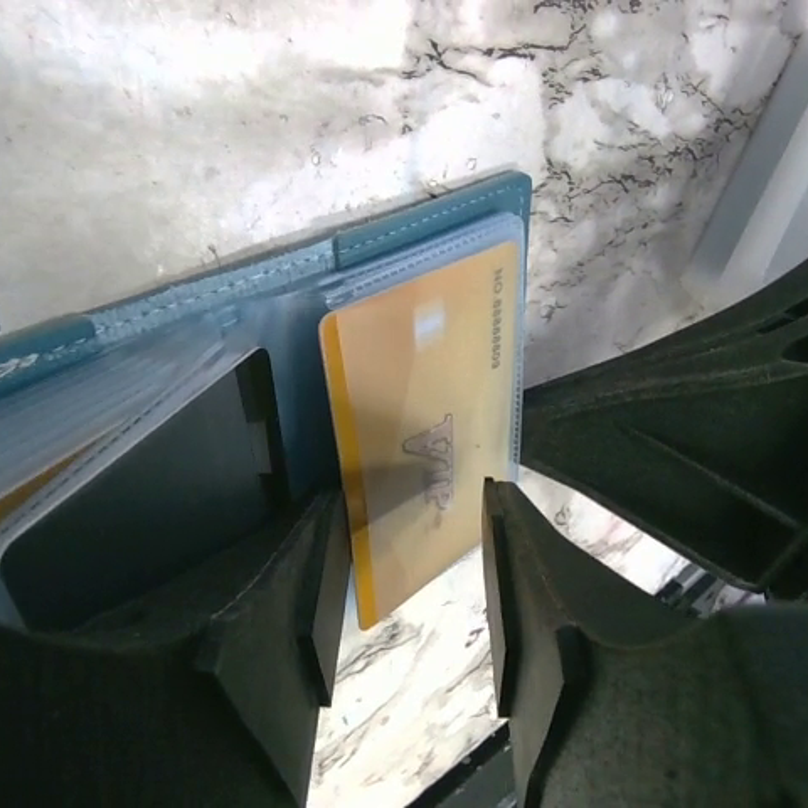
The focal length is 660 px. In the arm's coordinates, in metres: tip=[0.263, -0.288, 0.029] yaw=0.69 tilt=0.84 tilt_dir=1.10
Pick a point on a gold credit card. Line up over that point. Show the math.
Gold credit card: at (423, 354)
Where the gripper would land: (405, 489)
Error right in the picture ≈ 0.006 m
Error up in the picture ≈ 0.033 m
Picture right, in the arm's axes = (cos(yaw), sin(yaw)) = (cos(0.69), sin(0.69)) = (0.771, 0.637)
Picture up, in the arm's axes = (-sin(yaw), cos(yaw)) = (-0.637, 0.771)
Move = error right · picture right + error up · picture up = 0.006 · (0.771, 0.637) + 0.033 · (-0.637, 0.771) = (-0.016, 0.029) m
New position = tip + move = (0.263, -0.288) + (-0.016, 0.029) = (0.247, -0.259) m
Length of the move = √((-0.016)² + 0.029²) = 0.033 m
Already lined up (within 0.02 m)? 0.033 ≥ 0.02, so no
